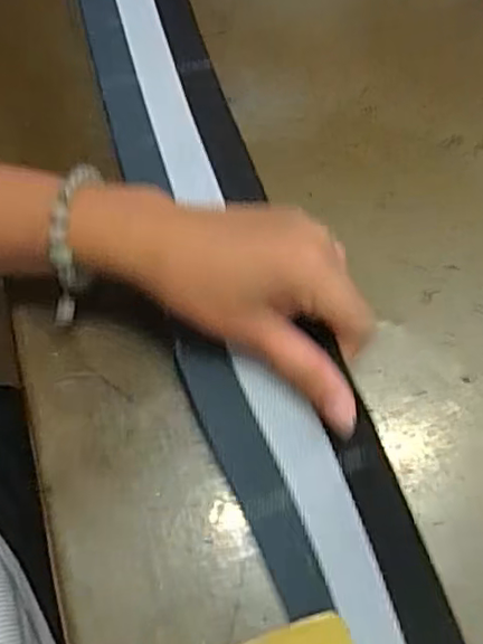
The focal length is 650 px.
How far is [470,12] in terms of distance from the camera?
0.44 m

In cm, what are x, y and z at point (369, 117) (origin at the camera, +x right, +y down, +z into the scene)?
(8.3, -13.2, 40.6)

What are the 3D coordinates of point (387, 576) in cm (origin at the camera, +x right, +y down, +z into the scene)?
(6.0, 10.2, 27.8)

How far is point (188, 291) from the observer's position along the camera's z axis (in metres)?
0.29

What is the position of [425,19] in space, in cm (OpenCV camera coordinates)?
(13.5, -22.1, 45.0)

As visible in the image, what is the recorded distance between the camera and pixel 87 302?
1.220ft

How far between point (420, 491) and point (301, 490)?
0.06m

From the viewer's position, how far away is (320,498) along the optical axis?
296 mm

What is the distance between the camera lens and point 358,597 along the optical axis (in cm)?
28.3

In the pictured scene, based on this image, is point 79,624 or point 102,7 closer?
point 79,624

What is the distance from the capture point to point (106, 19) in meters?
0.46

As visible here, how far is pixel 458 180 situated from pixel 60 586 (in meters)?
0.31

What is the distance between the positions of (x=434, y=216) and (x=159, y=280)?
18.0 centimetres

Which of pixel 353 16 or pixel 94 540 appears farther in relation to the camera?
pixel 353 16

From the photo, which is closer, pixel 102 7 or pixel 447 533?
pixel 447 533

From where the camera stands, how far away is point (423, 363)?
13.58 inches

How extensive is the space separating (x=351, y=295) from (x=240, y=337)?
2.07 inches

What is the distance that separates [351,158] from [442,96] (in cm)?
8.4

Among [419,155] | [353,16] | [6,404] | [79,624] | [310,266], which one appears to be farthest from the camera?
[6,404]

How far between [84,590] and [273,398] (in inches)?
4.61

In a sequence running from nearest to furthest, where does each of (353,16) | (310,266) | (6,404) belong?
(310,266) < (353,16) < (6,404)

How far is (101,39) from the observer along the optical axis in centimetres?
45.5

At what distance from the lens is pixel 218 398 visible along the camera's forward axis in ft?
1.05
